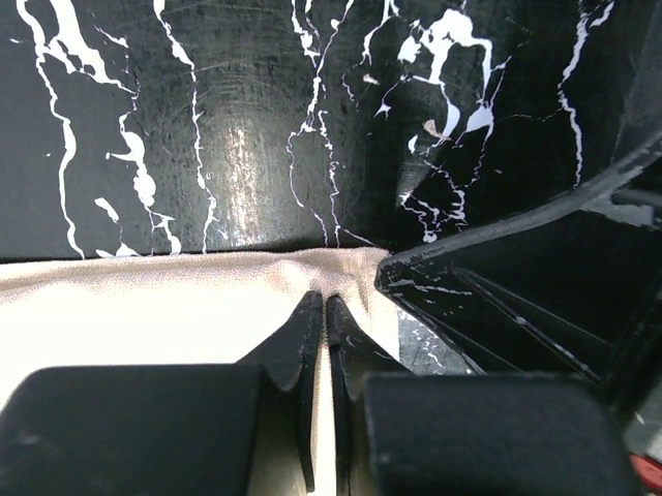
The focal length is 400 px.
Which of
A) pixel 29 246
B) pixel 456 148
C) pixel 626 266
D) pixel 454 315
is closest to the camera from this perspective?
pixel 626 266

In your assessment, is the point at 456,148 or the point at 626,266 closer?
the point at 626,266

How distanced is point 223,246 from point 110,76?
73 millimetres

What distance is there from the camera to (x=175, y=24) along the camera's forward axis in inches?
5.27

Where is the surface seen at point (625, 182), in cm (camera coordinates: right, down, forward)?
(5.7, -1.4, 7.7)

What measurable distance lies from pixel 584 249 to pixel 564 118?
0.073m

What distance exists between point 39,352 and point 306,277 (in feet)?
0.425

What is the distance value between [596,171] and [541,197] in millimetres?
20

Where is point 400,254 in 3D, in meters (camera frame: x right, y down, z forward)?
(0.023, 0.001, 0.135)

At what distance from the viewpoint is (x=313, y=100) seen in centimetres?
14.1

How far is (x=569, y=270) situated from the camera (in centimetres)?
9.2

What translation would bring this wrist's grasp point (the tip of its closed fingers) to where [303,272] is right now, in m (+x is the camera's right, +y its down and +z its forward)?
(-0.010, -0.011, 0.012)

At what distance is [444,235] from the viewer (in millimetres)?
158

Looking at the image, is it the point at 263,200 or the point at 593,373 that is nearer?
the point at 593,373

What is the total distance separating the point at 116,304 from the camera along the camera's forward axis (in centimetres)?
17.0

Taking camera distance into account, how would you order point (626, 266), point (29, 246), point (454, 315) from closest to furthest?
point (626, 266) < point (454, 315) < point (29, 246)

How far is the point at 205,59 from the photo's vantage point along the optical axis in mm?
138

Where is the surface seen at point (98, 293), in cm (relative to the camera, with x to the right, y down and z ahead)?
(-9.8, 1.8, 16.8)

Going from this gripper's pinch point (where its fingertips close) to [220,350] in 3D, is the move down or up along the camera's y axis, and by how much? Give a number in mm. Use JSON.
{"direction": "down", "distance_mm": 26}

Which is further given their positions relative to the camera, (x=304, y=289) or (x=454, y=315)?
(x=304, y=289)

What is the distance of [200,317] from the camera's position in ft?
0.573

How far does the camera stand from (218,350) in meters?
0.182

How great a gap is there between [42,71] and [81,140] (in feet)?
0.082

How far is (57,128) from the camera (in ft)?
0.492

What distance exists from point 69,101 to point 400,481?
0.170 metres

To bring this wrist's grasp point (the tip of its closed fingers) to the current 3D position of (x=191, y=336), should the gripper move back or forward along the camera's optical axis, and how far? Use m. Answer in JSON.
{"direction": "forward", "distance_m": 0.030}

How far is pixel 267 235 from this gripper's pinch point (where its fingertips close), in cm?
3.8
